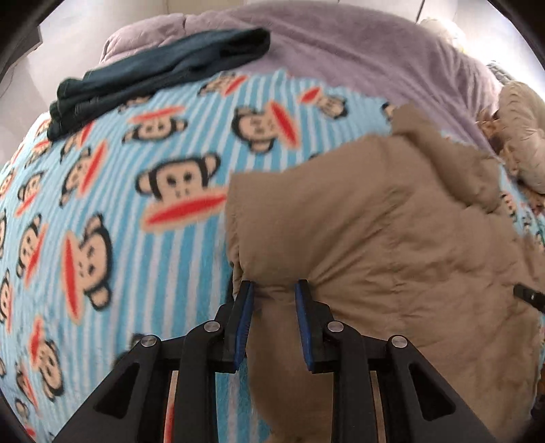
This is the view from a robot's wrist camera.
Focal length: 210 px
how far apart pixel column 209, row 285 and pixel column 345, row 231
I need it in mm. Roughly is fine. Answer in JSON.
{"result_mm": 91}
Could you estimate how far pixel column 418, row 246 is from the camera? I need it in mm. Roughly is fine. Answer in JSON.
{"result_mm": 111}
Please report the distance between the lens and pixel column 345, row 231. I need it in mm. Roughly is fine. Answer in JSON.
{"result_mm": 113}
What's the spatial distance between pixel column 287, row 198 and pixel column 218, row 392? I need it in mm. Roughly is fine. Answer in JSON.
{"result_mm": 130}
